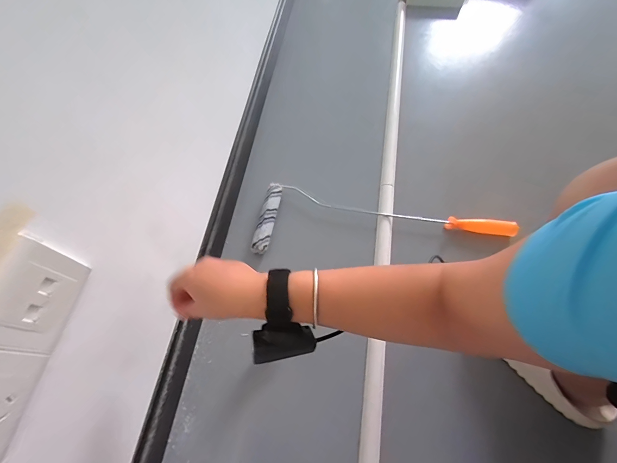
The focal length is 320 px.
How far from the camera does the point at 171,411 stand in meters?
0.55

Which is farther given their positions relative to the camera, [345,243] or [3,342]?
[345,243]

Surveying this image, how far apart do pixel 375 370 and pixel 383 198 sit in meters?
0.38

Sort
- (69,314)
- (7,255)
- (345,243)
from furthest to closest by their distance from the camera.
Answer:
(345,243)
(69,314)
(7,255)

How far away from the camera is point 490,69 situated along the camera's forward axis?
0.97 metres

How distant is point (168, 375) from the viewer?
1.700ft

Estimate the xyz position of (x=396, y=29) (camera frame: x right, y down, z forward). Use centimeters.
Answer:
(28.7, -65.7, 103.4)

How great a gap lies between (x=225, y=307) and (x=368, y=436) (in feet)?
1.23

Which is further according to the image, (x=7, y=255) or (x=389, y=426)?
(x=389, y=426)

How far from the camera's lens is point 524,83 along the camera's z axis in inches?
40.60

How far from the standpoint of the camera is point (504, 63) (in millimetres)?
944

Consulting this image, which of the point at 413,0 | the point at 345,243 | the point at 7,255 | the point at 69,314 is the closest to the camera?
the point at 7,255

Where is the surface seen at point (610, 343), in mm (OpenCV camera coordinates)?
(166, 62, 175)

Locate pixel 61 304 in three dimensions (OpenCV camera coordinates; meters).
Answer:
(-0.232, 0.068, 0.298)

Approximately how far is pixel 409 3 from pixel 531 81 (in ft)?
1.57

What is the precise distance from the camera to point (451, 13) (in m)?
1.07

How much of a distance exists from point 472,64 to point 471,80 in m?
0.07

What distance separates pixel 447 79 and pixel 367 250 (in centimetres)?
68.5

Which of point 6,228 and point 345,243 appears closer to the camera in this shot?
point 6,228

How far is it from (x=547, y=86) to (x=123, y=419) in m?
1.40

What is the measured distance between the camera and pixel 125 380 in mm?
436

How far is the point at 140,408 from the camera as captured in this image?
477 millimetres

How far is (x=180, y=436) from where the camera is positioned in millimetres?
533
